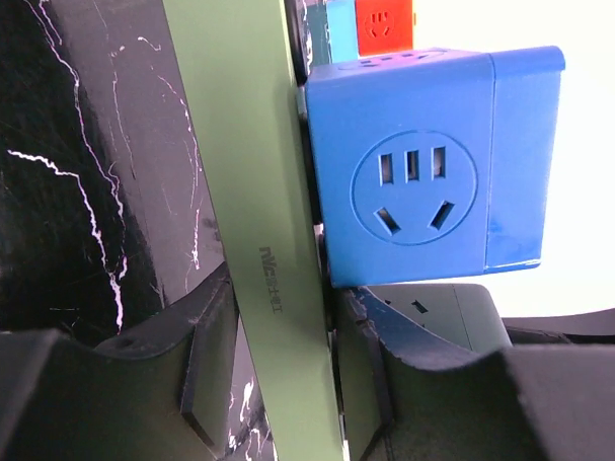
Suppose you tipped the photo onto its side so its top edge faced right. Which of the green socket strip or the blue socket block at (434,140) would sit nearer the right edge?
the green socket strip
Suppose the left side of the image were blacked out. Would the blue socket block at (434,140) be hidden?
no
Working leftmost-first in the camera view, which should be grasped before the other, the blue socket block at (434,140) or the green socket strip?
the green socket strip
